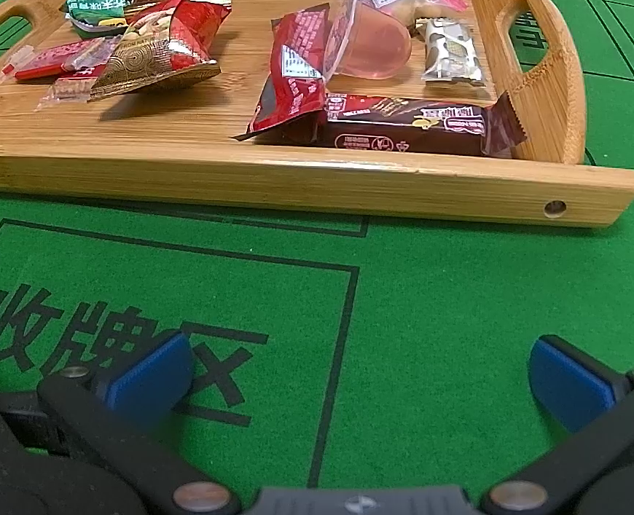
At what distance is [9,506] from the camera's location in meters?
0.051

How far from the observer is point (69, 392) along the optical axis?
78 mm

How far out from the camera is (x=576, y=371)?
0.350 feet

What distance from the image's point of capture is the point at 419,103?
0.687 ft

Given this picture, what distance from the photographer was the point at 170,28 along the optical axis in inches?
9.19

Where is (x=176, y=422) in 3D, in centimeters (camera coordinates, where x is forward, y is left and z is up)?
(15.0, 4.1, -4.8)

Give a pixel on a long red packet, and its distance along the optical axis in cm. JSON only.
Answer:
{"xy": [296, 74], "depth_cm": 22.2}

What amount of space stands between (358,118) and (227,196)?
5.8 centimetres

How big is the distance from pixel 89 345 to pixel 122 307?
18 millimetres

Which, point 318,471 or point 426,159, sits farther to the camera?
point 426,159

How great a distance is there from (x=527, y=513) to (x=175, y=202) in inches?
7.16

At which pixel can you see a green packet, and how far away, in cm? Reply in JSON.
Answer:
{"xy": [98, 5], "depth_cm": 29.9}

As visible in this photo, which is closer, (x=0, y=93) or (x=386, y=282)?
(x=386, y=282)

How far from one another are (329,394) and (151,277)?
0.257 ft

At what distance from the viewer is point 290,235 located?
0.200m

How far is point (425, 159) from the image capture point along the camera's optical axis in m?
0.181

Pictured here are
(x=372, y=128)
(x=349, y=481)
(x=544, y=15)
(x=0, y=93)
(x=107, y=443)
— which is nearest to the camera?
(x=107, y=443)

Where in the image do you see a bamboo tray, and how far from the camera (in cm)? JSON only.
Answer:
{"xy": [253, 183], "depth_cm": 19.4}

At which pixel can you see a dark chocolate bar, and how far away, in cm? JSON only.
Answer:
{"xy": [420, 125], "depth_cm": 20.0}

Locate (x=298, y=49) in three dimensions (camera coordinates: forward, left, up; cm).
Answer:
(24.5, 1.0, 9.8)

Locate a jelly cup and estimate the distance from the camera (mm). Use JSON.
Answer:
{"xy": [377, 41], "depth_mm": 230}

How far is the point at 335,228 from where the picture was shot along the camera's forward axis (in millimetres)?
201
